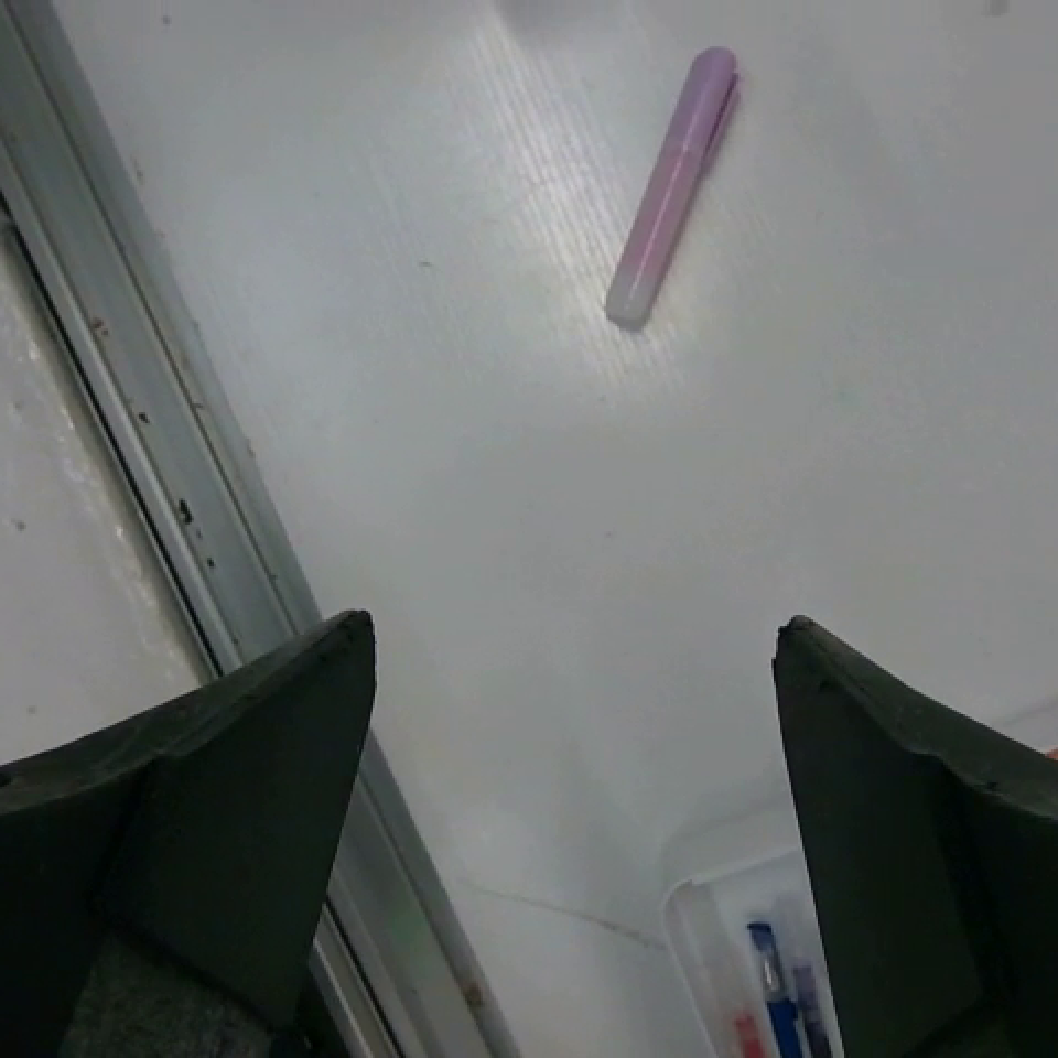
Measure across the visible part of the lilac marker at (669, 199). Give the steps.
Physical size ≈ 12.0 cm
Endpoints: (623, 324), (726, 50)
Size in the image = sqrt((726 - 623)^2 + (324 - 50)^2) = 293 px
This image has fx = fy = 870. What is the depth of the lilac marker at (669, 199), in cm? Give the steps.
Distance = focal length * physical size / size in the image = 870 * 12.0 / 293 = 35.6 cm
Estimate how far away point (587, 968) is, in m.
0.401
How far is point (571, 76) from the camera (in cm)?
37.8
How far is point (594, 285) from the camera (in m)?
0.383
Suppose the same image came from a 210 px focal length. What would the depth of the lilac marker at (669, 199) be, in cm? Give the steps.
Distance = focal length * physical size / size in the image = 210 * 12.0 / 293 = 8.6 cm
